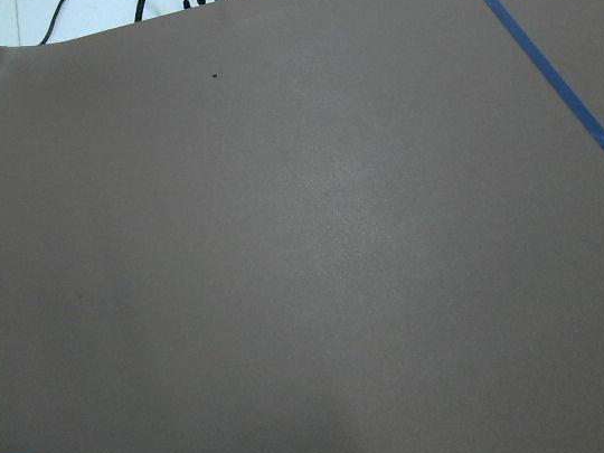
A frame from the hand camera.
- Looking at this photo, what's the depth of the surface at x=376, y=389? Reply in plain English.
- The surface at x=376, y=389 sits 0.253 m from the camera.
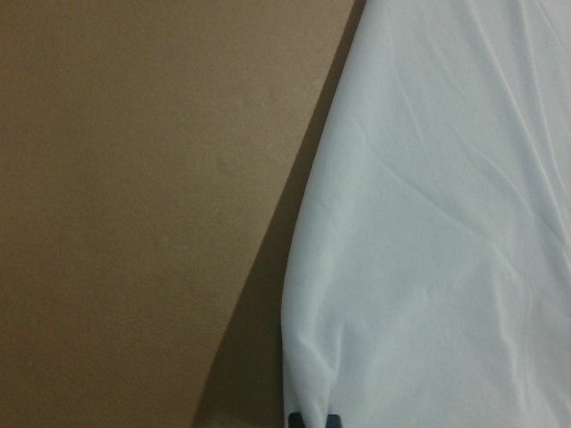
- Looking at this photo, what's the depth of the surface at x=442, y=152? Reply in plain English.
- The surface at x=442, y=152 sits 0.248 m from the camera.
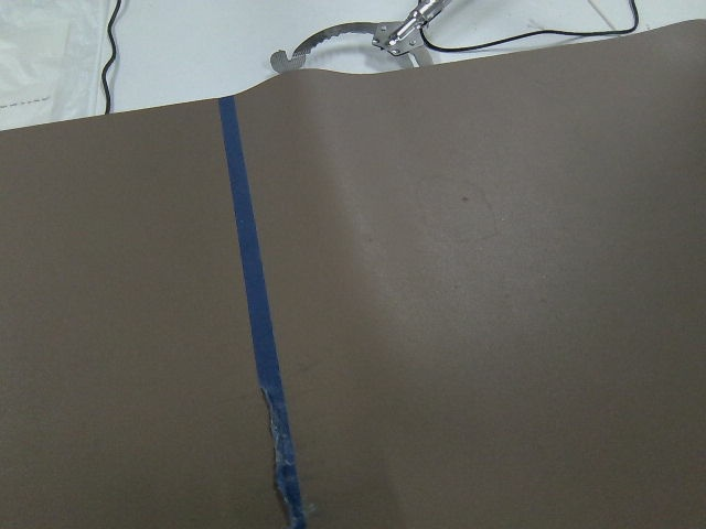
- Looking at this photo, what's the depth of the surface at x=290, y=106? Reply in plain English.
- The surface at x=290, y=106 sits 0.323 m from the camera.
